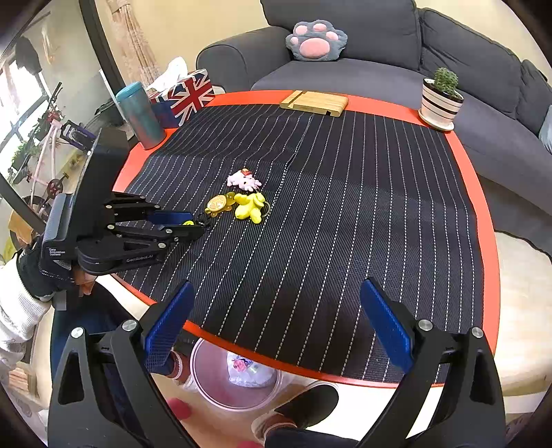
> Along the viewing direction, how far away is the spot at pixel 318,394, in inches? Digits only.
16.8
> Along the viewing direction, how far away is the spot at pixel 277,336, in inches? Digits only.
6.8
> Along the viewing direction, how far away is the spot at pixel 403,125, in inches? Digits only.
12.9
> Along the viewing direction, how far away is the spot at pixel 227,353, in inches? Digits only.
21.1
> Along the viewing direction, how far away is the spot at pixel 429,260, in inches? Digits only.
7.3
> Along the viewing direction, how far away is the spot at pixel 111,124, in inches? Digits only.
75.2
